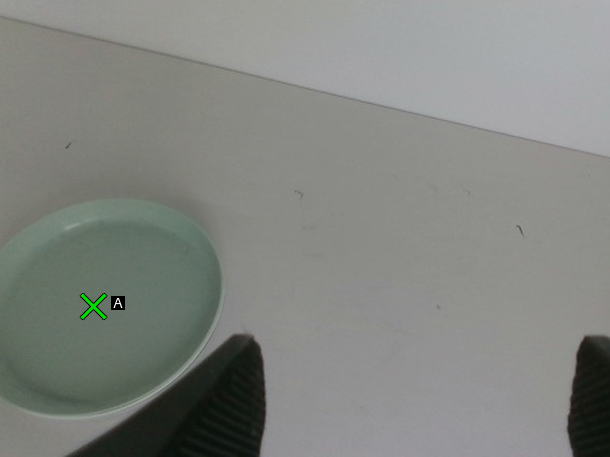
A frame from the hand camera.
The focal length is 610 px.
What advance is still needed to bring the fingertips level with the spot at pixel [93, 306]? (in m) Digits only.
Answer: 0.333
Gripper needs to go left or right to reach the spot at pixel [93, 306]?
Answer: left
